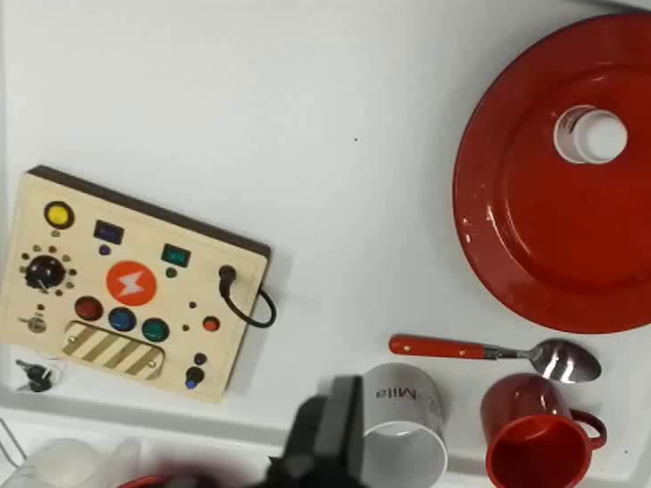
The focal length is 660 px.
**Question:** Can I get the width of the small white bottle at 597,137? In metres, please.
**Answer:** 0.041 metres

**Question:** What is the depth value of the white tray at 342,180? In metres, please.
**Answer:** 0.538 metres

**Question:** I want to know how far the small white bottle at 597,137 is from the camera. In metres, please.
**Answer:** 0.468 metres

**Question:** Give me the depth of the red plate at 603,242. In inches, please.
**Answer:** 22.5 inches

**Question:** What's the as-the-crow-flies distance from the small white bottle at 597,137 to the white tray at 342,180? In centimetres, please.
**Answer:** 20.2 centimetres

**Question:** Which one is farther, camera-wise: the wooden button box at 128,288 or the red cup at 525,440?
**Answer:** the red cup

